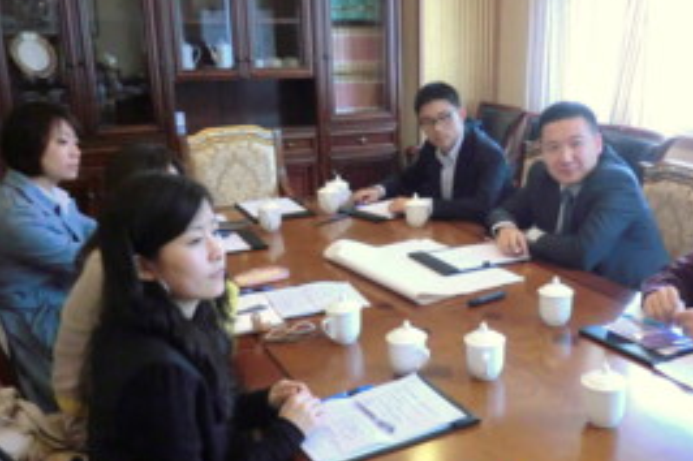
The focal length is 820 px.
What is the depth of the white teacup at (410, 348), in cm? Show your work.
Edges: (405, 320), (405, 375)
True span ≈ 11.2 cm
Span in the image = 375 - 320 = 55 px
Depth = focal length · true span / span in the image = 820 · 11.2 / 55 = 167.0 cm
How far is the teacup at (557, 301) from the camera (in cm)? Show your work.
Edges: (555, 276), (555, 327)
True span ≈ 12.0 cm
Span in the image = 327 - 276 = 51 px
Depth = focal length · true span / span in the image = 820 · 12.0 / 51 = 192.9 cm
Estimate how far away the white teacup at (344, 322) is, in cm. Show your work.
Edges: (343, 300), (343, 345)
True span ≈ 10.2 cm
Span in the image = 345 - 300 = 45 px
Depth = focal length · true span / span in the image = 820 · 10.2 / 45 = 185.9 cm
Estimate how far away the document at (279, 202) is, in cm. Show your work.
Edges: (237, 208), (306, 207)
True span ≈ 27.3 cm
Span in the image = √((306 - 237)² + (208 - 207)²) = 69 px
Depth = focal length · true span / span in the image = 820 · 27.3 / 69 = 324.4 cm
